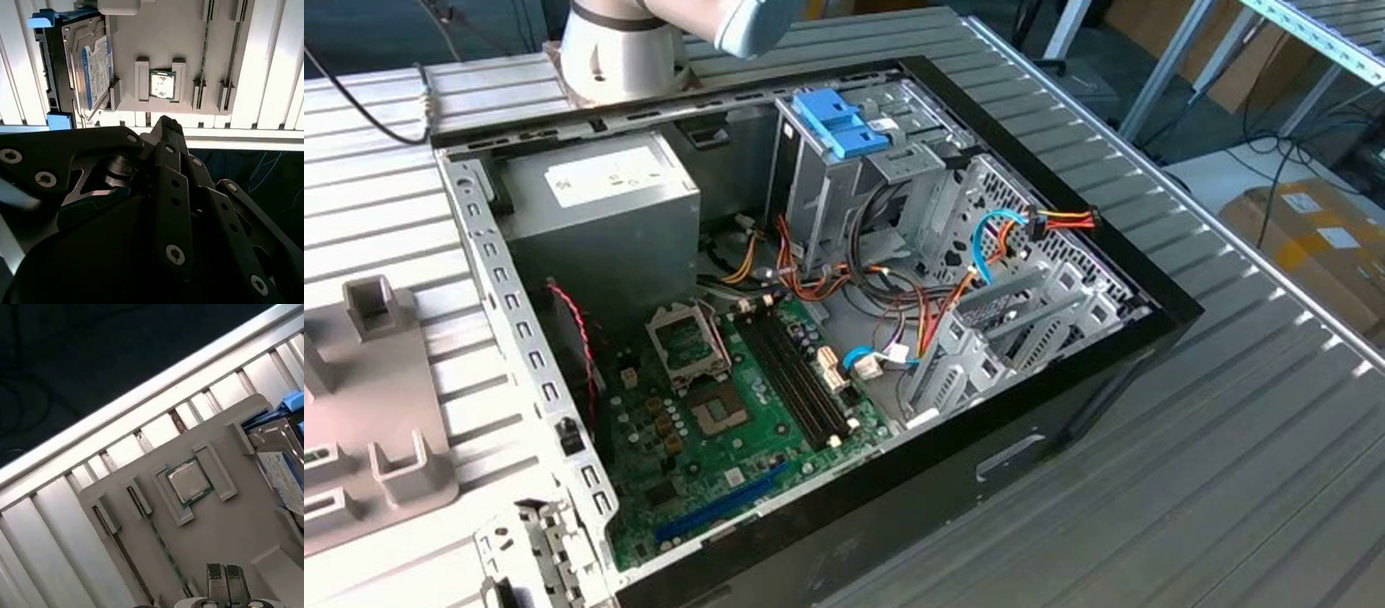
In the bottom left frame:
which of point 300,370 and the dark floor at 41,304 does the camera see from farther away The dark floor at 41,304 is further away.
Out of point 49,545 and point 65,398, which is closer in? That would be point 49,545.
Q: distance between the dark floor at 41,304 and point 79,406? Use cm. Straight line: 34.7 centimeters.
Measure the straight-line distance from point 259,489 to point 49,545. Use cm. Close to 21.1 centimeters.
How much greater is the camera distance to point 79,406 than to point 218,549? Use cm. 84.0 centimeters.
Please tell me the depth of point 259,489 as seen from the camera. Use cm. Close to 35.0 centimeters.
